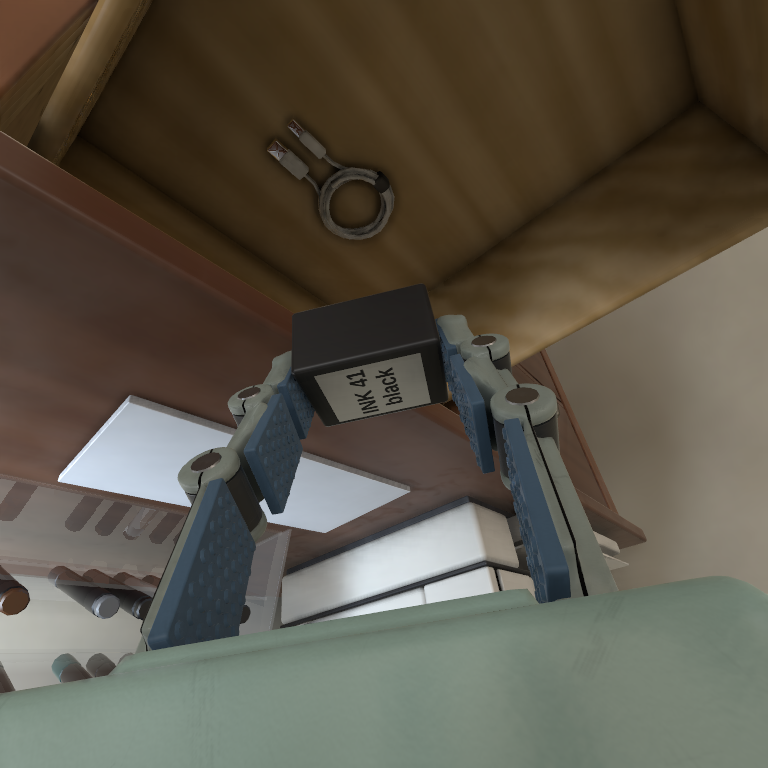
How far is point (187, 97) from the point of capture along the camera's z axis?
334 millimetres

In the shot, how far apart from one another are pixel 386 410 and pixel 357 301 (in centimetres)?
4.7

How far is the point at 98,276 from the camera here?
0.631 ft

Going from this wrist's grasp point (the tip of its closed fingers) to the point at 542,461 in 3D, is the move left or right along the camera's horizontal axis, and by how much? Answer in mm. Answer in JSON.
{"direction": "right", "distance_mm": 36}

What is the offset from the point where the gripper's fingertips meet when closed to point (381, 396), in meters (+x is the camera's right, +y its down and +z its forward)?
(0.003, 0.006, 0.008)

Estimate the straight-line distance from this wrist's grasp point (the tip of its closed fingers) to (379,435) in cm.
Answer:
16.6

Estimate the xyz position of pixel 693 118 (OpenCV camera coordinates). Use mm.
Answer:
(265, -227, 377)

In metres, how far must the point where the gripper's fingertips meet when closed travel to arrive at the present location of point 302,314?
0.040

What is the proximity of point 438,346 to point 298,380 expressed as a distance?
53 mm

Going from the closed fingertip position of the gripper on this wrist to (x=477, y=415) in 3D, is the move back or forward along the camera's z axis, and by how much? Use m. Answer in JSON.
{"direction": "back", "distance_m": 0.054}

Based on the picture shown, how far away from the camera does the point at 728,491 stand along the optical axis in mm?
716

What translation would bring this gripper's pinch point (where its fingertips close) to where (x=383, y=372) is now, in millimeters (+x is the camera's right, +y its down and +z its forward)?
(4, -3, -5)

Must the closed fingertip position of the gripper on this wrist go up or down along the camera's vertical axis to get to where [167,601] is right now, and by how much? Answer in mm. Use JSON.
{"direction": "down", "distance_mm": 40}

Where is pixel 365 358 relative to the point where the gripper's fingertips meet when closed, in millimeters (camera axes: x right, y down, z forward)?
(-3, -8, -12)

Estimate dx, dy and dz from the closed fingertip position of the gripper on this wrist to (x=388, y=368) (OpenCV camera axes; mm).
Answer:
(6, -5, -6)

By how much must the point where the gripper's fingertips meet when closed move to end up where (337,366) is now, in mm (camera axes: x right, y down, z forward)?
(-13, -5, -10)

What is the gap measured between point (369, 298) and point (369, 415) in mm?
49

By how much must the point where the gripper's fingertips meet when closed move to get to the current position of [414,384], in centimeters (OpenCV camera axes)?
(1.6, 0.1, 0.4)

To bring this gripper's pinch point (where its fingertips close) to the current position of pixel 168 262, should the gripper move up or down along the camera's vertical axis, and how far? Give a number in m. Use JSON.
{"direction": "up", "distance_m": 0.053}

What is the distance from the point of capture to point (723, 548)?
2.273ft
